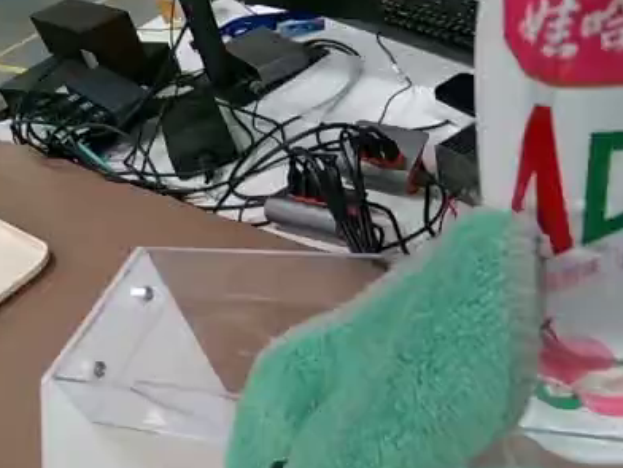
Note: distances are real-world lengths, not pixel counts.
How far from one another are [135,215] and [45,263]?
0.112 meters

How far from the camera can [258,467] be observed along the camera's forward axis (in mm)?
133

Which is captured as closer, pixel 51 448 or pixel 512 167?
pixel 512 167

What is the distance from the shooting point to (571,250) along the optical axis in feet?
0.448

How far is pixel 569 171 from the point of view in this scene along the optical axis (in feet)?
0.409

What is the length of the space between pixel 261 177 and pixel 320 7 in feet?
0.838

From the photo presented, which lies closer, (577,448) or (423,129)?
(577,448)

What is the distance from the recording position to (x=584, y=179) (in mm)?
125

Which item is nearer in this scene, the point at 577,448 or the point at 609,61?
the point at 609,61

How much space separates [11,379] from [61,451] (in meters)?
0.372

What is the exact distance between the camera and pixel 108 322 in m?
0.271

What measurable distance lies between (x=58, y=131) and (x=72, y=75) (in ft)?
0.425

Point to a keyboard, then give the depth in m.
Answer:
[418,15], 0.965 m

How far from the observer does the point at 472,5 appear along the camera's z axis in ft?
3.107

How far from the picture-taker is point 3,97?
1.082 metres

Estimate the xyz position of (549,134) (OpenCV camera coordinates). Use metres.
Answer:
(0.048, -0.020, 0.122)

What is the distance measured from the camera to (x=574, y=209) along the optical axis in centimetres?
13.0

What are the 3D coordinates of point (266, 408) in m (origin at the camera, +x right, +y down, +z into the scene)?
(-0.010, 0.038, 0.133)
